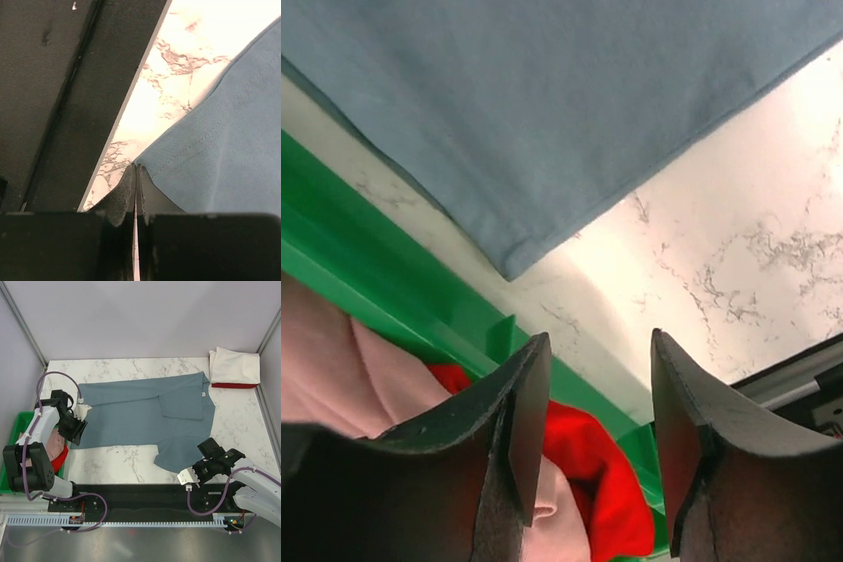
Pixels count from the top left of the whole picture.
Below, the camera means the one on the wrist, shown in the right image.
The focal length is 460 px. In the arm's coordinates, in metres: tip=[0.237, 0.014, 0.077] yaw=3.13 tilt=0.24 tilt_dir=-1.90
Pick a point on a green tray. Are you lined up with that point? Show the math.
Green tray: at (341, 259)
Going straight down, the gripper lands at: (588, 228)
Offset right in the image: about -0.076 m
Offset up in the image: about 0.029 m, after correcting for the viewing angle (in raw pixels, the point is below the landing spot)
Image right, in the arm's axes = (cos(yaw), sin(yaw)) = (cos(3.13), sin(3.13)) = (-1.000, 0.012)
Image up, in the arm's axes = (-sin(yaw), cos(yaw)) = (-0.012, -1.000)
Move = offset right * image right + offset up * image up = -0.076 * (-1.000, 0.012) + 0.029 * (-0.012, -1.000) = (0.076, -0.030) m
Target = tip + move = (0.237, 0.014) + (0.076, -0.030) = (0.313, -0.016) m
Distance to move = sqrt(0.076^2 + (-0.030)^2) = 0.082 m
Lined up (within 0.02 m)? 0.082 >= 0.02, so no
